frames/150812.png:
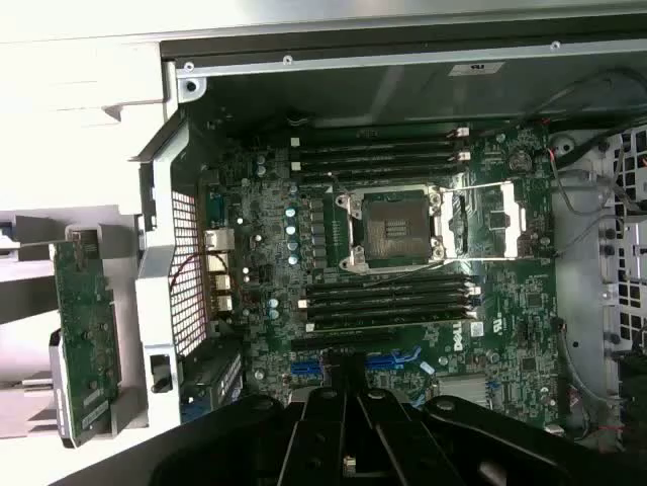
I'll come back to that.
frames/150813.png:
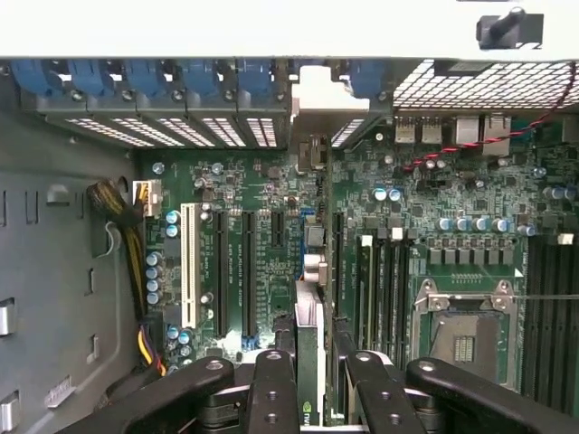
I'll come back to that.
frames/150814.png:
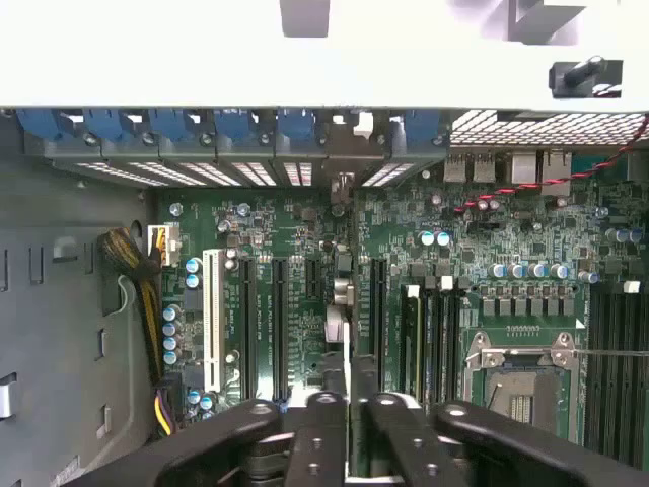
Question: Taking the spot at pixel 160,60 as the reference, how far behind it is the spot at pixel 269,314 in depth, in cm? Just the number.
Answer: 15.6

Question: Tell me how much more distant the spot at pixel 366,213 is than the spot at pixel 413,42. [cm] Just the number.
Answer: 15.2

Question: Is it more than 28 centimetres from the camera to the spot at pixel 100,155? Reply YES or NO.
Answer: NO

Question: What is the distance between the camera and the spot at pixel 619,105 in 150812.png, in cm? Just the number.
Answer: 33.6

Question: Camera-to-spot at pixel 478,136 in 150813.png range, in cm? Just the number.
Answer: 22.4

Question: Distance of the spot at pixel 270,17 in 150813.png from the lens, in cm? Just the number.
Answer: 9.8

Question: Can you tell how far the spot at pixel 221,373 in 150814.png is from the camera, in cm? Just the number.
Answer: 24.3

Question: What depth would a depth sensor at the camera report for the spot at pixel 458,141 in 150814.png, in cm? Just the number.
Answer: 21.0

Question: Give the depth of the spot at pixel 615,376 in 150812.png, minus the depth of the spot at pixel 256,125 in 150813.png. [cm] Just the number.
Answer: 19.6

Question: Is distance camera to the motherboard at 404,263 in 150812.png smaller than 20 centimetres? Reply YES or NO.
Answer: NO

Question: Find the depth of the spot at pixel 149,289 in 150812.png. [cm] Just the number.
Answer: 20.1

